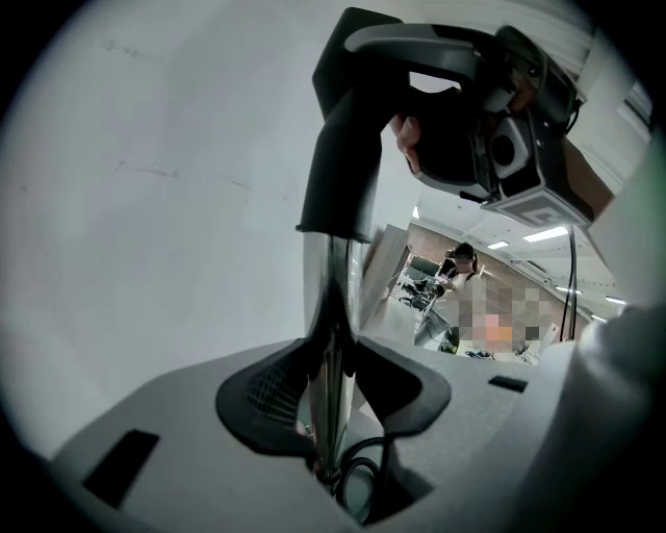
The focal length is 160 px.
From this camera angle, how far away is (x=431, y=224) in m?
5.613

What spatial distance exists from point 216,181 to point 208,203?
3.8 centimetres

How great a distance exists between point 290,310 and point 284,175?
16.36 inches

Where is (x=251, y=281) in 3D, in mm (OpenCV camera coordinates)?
(-189, 39, 342)

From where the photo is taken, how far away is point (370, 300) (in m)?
0.876

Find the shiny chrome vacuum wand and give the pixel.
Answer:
(331, 345)

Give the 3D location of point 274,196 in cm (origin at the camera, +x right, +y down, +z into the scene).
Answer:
(-12.1, -14.3, 30.0)

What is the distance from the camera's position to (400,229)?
0.772 metres

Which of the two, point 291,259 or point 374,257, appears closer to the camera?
point 291,259

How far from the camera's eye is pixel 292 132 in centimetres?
25.7

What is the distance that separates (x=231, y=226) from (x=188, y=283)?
132 mm

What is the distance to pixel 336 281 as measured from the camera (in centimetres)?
8.9

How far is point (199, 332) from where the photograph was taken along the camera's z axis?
0.267 m

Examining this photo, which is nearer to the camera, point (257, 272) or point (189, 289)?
point (189, 289)

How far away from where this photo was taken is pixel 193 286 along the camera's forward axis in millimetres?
232

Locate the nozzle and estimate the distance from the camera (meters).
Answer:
(349, 136), 0.083 meters

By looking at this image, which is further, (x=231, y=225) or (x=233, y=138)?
(x=231, y=225)

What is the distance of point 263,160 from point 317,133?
155 millimetres

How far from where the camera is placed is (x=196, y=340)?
265 millimetres
